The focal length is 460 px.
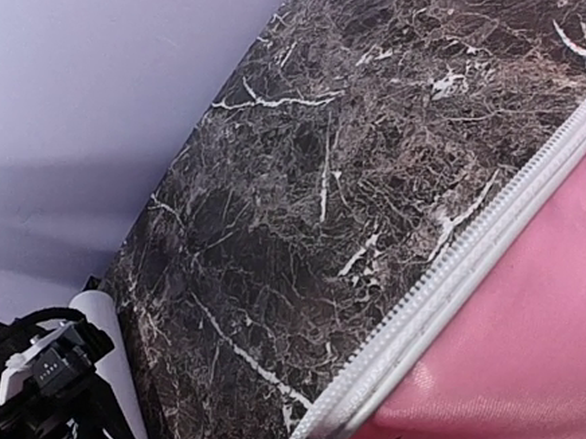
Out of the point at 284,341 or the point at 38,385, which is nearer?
the point at 38,385

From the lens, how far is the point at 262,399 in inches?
12.51

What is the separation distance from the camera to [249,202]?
449 mm

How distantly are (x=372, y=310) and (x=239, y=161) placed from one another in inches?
10.69

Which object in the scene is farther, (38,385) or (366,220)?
(366,220)

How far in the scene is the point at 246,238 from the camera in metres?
0.425

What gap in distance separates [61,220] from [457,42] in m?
0.605

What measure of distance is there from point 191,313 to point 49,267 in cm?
37.7

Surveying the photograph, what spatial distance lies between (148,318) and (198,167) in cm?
20.1

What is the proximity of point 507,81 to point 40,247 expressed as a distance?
0.675 metres

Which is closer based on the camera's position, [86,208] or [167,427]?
[167,427]

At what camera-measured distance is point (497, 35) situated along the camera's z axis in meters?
0.301

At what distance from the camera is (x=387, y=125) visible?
13.77 inches

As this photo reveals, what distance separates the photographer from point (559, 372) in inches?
6.42

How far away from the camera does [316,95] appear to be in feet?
1.467

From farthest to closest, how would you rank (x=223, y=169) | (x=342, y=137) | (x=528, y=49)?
(x=223, y=169)
(x=342, y=137)
(x=528, y=49)

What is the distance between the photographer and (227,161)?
52.6 centimetres

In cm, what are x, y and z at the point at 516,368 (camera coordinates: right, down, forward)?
(9.3, 6.2, 16.9)

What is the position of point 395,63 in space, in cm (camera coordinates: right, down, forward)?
(8.9, -13.4, 37.6)

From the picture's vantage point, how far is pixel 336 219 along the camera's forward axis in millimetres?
347

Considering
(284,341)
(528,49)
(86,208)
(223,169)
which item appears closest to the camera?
(528,49)

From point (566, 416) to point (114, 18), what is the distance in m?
0.675

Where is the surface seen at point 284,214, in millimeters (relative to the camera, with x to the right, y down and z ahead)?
(-8, -5, 398)
